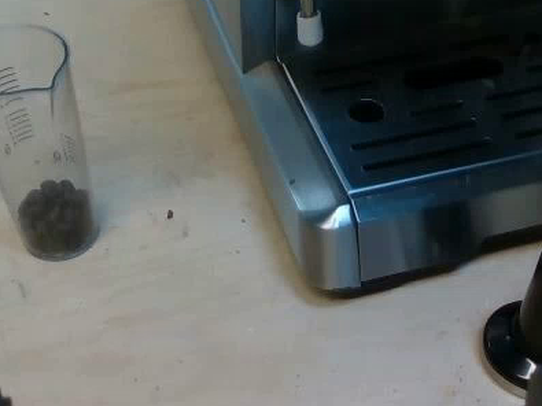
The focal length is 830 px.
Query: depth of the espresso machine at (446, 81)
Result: 0.446 meters.
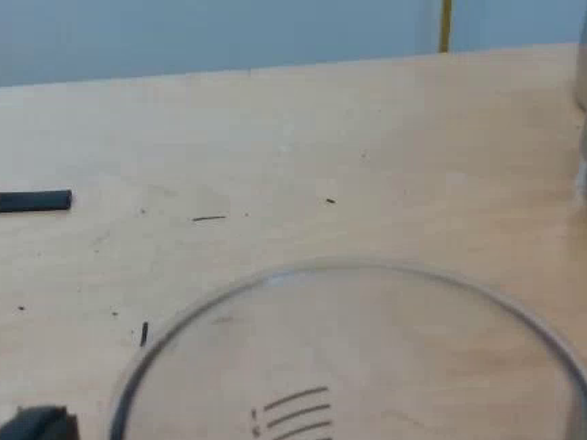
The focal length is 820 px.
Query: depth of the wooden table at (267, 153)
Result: 0.366 meters.
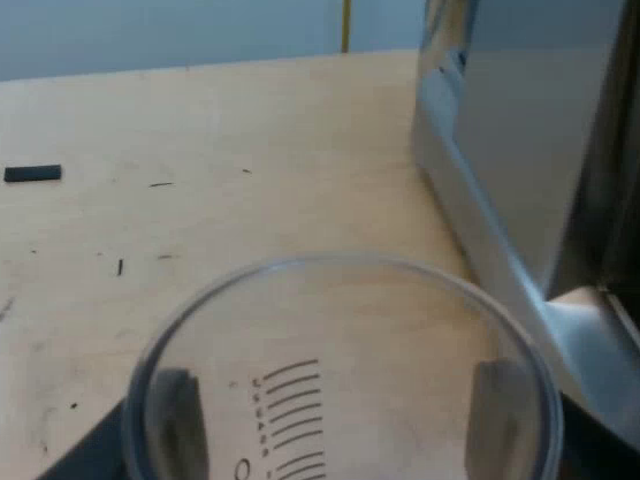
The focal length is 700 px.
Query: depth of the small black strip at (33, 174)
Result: 0.404 meters.
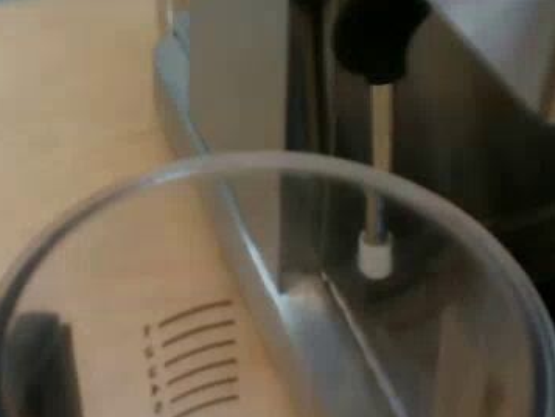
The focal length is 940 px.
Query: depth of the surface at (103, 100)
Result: 0.530 meters.
